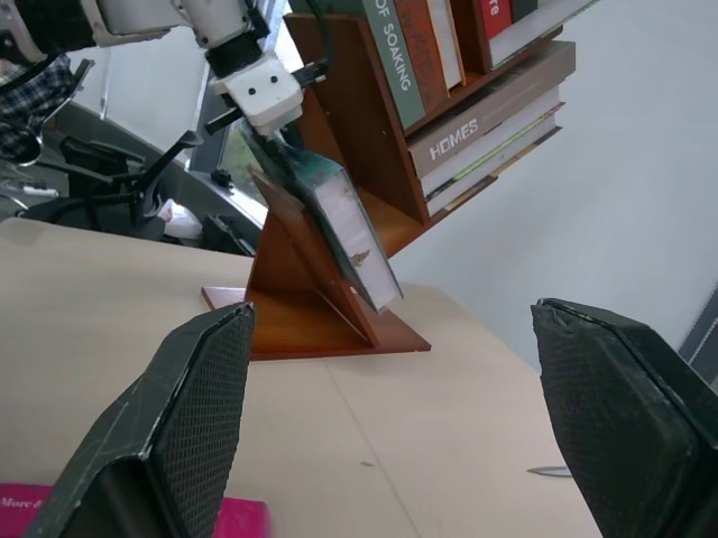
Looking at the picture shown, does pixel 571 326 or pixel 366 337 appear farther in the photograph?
pixel 366 337

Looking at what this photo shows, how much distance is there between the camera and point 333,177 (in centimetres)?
38.2

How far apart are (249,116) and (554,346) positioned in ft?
1.02

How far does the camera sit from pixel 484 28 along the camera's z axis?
44.5cm

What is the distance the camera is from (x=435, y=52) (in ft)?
1.45

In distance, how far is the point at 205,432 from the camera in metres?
0.07

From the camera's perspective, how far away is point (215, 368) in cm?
7.8

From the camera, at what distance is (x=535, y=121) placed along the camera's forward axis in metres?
0.57

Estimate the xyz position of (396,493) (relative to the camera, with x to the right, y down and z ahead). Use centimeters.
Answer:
(3.5, 18.5, 35.8)

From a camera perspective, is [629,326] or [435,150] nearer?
[629,326]

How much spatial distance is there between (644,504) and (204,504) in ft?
0.22

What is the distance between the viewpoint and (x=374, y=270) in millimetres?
438

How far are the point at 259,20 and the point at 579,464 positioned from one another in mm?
379

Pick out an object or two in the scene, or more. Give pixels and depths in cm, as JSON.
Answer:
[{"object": "book", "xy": [324, 219], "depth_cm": 40.4}]

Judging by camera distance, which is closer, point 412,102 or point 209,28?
point 209,28

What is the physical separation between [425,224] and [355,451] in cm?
27.5

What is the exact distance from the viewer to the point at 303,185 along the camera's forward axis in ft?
1.28

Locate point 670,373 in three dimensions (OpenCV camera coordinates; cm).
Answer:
(4.7, 1.6, 6.4)
